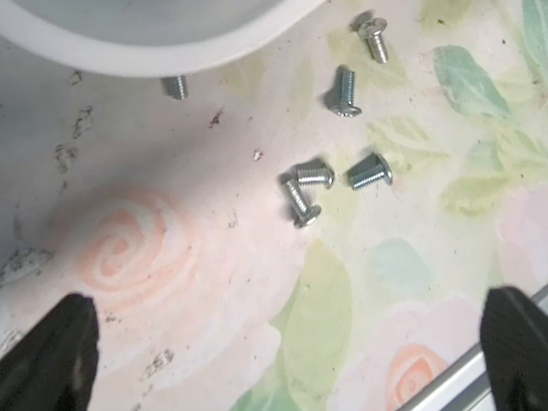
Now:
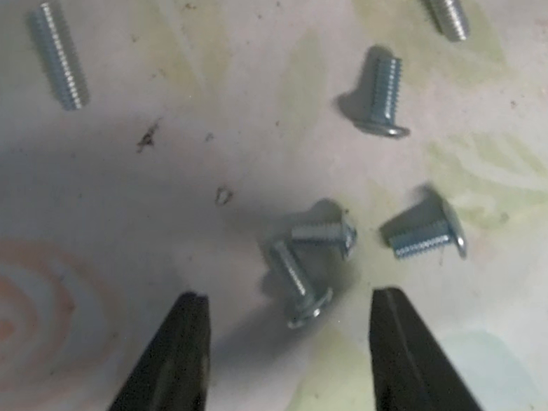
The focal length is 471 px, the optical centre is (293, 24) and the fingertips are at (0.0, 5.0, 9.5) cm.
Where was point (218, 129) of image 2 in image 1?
[255, 113]
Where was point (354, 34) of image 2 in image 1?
[329, 58]
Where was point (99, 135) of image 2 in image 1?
[188, 117]
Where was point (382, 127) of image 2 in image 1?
[346, 111]
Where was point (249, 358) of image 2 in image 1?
[269, 261]
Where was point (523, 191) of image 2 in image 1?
[418, 151]
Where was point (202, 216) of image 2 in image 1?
[245, 167]
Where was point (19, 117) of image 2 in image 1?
[142, 106]
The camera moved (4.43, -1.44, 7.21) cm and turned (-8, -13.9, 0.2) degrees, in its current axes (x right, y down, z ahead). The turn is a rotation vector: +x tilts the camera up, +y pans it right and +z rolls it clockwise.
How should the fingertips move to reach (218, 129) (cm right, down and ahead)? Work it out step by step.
Same point in image 1: (255, 113)
Lens distortion: small
With the camera's turn undone = (255, 113) rotated by (8, 13.9, -0.2) degrees = (370, 46)
Disparity in x = 370 - 218 = 152 px
Pixels from centre = 370 - 293 = 77 px
Depth = (focal length * move right - pixels from centre * move ahead) / disparity = (471 * 4.43 - 77 * 7.21) / 152 = (2086.53 - 555.17) / 152 = 1531.36 / 152 = 10.1 cm
Right of the camera ~ -1.6 cm
Down from the camera ~ 2.1 cm
Offset = (right, down, depth) - fingertips = (-1.6, 2.1, 10.1) - (0.0, 5.0, 9.5) = (-1.6, -2.9, 0.6) cm
Would closing now pinch that exact spot? no
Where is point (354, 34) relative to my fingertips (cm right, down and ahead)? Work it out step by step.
Same point in image 1: (329, 58)
Lens distortion: small
With the camera's turn undone = (329, 58) rotated by (8, 13.9, -0.2) degrees = (449, -8)
Disparity in x = 449 - 354 = 95 px
Pixels from centre = 449 - 293 = 156 px
Depth = (focal length * move right - pixels from centre * move ahead) / disparity = (471 * 4.43 - 156 * 7.21) / 95 = (2086.53 - 1124.76) / 95 = 961.77 / 95 = 10.1 cm
Right of the camera = (x - centre x) * depth / focal length = (354 - 293) * 10.1 / 471 = 1.3 cm
Down from the camera = (y - centre y) * depth / focal length = (34 - 24) * 10.1 / 471 = 0.2 cm
Offset = (right, down, depth) - fingertips = (1.3, 0.2, 10.1) - (0.0, 5.0, 9.5) = (1.3, -4.8, 0.6) cm
Would closing now pinch that exact spot? no
